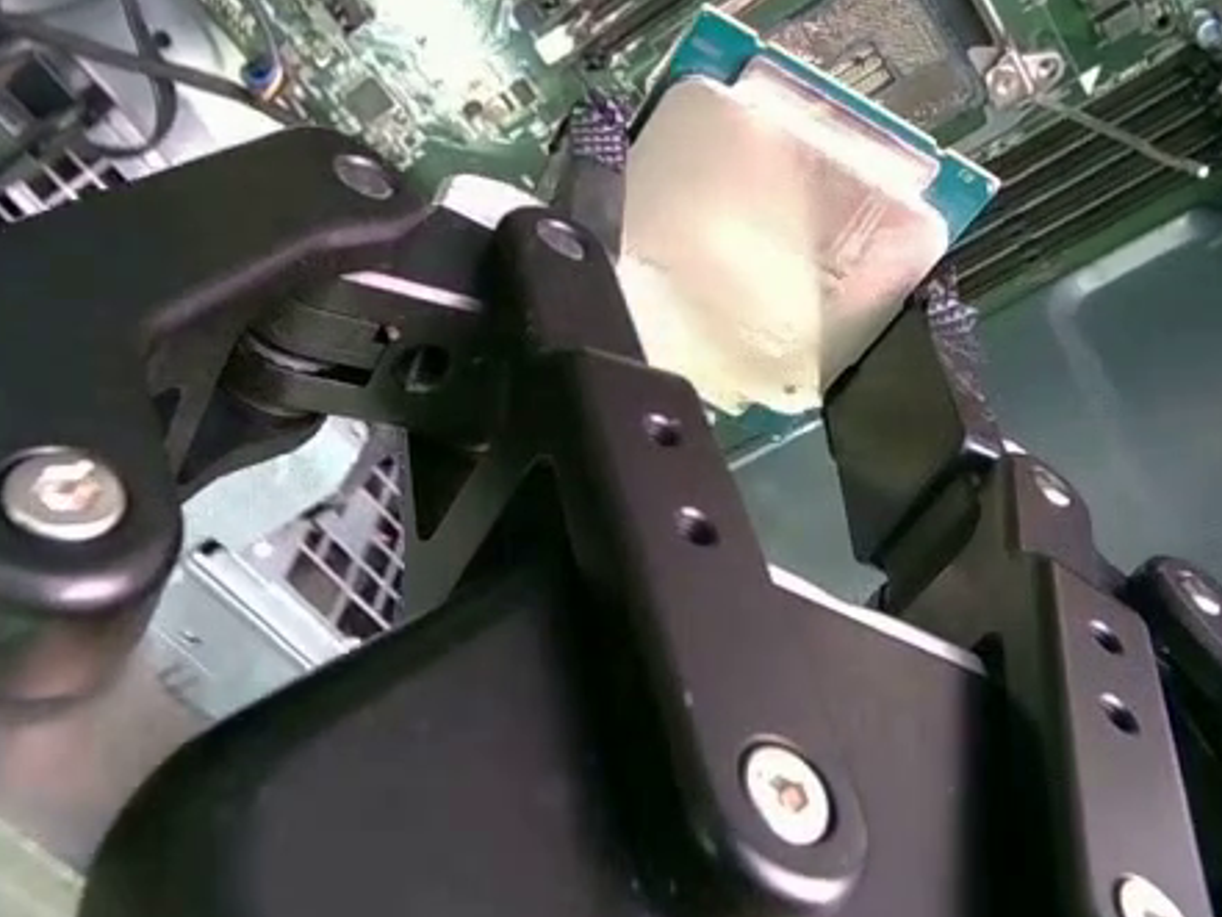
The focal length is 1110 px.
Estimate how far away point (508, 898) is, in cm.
5.6
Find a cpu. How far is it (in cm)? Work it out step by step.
Location: (788, 234)
Edge pixels: (630, 150), (891, 313)
Apparent size = √((891 − 630)² + (313 − 150)²) = 308 px
True size ≈ 4.2 cm
Distance = focal length × true size ÷ apparent size = 1110 × 4.2 ÷ 308 = 15.1 cm
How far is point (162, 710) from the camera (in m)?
0.064
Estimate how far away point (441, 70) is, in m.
0.318
